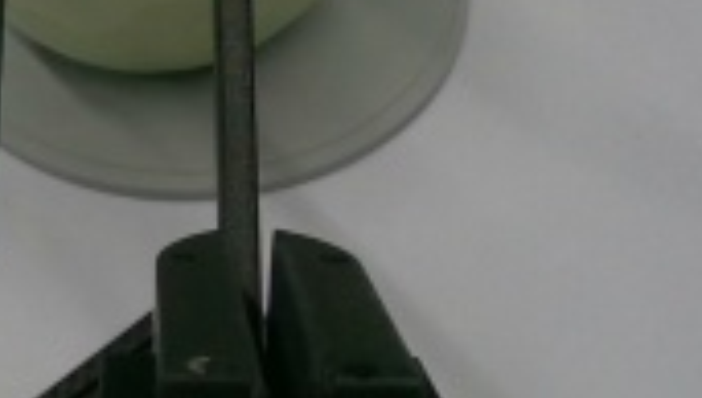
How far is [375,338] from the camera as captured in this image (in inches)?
3.16

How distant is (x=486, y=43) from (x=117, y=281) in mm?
127

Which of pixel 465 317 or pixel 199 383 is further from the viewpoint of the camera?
pixel 465 317

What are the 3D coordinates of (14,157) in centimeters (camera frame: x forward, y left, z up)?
(22.5, 8.9, 1.1)

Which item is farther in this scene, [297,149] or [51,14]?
[297,149]

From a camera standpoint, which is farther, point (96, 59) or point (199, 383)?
point (96, 59)

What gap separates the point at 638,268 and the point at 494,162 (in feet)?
0.141

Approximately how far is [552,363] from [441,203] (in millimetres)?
47

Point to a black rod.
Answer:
[231, 10]

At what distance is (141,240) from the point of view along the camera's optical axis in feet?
0.713

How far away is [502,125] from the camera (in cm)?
25.3

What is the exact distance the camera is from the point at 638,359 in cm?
21.9

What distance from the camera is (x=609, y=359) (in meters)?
0.218

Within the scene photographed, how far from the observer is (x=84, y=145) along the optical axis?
0.738 feet

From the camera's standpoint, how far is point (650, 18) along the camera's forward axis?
11.13 inches

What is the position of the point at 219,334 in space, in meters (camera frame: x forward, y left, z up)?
(0.081, 0.012, -0.012)

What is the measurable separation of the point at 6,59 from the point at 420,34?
0.381 feet

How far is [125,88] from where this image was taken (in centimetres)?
23.6
